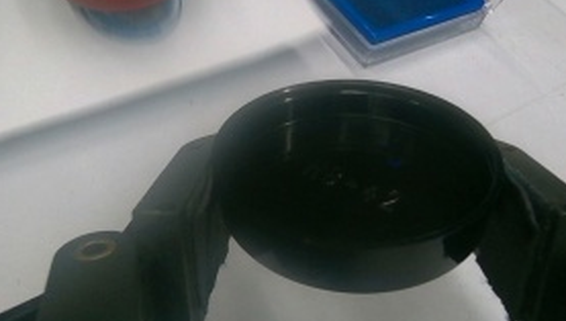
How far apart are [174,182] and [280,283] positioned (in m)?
0.087

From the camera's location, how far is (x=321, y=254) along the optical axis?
0.216 feet

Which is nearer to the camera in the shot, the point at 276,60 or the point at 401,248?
the point at 401,248

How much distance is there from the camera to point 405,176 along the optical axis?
3.48 inches

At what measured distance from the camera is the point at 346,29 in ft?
0.709

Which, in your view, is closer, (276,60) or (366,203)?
(366,203)

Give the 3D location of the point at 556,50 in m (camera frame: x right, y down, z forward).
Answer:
(0.159, -0.064, 0.247)

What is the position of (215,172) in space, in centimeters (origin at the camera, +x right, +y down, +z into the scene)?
(-1.2, 0.2, 7.9)

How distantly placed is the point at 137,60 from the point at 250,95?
0.048m

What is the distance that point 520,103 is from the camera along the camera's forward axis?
0.217m

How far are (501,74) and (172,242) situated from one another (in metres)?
0.218

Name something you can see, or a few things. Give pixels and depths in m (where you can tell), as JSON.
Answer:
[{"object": "paper", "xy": [31, 64]}, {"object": "round black cap", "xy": [354, 156], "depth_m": 0.093}]

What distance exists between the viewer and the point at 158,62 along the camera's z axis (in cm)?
18.9

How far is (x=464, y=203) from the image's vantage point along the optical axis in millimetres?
78

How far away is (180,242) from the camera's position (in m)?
0.062

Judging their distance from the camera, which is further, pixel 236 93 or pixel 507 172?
pixel 236 93

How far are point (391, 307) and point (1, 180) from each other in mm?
142

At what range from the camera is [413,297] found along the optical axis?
5.98 inches
